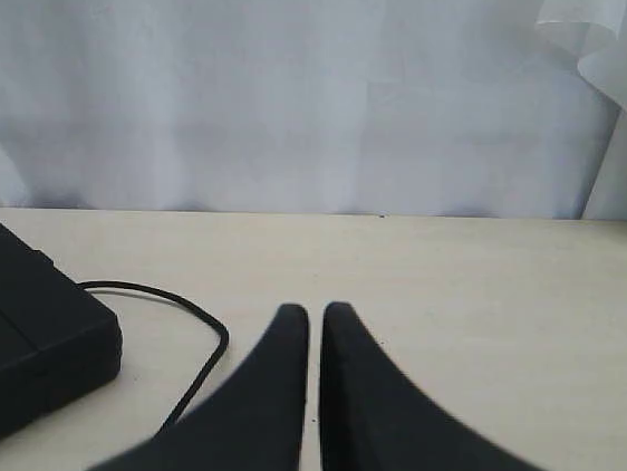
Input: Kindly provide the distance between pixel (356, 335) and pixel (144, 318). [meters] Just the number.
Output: 0.446
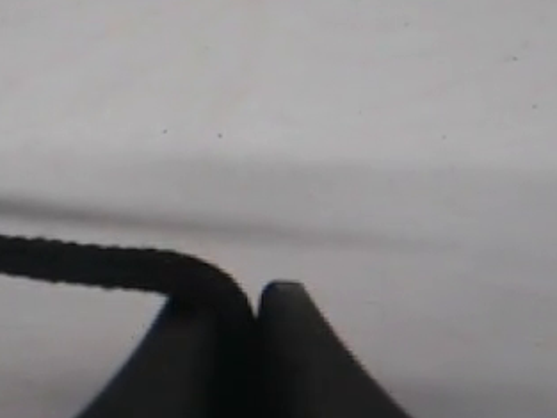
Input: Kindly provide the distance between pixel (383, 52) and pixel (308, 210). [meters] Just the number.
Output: 0.050
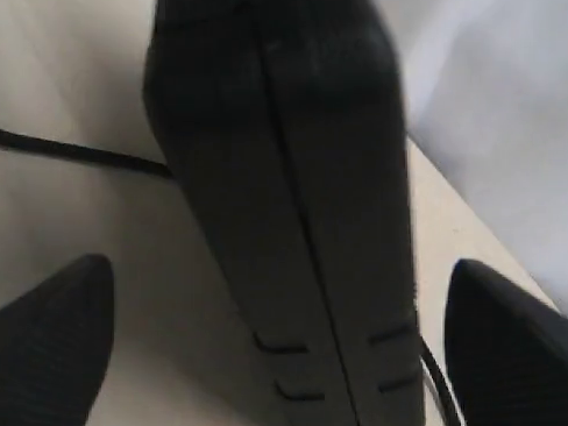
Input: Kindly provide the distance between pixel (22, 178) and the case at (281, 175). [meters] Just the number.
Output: 0.192
